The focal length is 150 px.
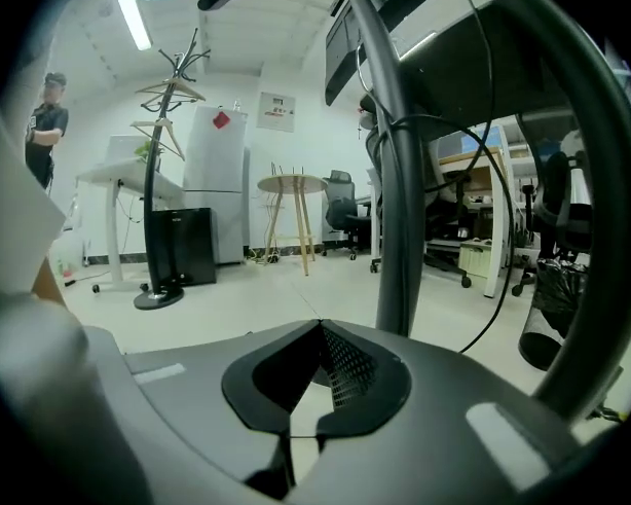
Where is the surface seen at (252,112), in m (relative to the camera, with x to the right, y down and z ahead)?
(-0.781, -1.679, 1.401)

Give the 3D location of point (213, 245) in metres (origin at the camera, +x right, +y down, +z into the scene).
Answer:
(-0.661, -0.042, 0.902)

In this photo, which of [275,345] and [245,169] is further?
[245,169]

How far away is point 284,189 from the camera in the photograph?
4.150ft

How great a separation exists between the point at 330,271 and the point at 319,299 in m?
0.509

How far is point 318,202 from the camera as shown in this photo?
197.8cm

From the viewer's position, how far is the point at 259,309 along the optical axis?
641mm

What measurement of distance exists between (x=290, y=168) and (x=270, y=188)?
0.689 m

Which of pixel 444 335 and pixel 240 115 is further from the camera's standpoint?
pixel 240 115

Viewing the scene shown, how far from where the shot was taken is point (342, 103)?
1.909 m

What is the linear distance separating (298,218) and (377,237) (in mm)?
700

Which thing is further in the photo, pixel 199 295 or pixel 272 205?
pixel 272 205

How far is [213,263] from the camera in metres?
0.893

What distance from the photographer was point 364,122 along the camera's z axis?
800 mm

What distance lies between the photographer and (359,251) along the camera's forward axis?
6.883 ft

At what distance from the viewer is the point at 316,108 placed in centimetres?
168.0

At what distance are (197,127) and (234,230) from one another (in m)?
1.013
